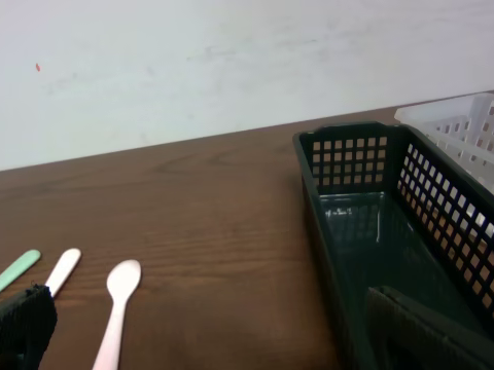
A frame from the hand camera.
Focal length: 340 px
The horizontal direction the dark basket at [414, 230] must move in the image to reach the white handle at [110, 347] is left.
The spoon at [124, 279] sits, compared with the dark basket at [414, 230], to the left in the photo.
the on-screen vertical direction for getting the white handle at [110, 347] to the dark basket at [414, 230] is up
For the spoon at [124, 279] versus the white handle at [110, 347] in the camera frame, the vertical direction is up.
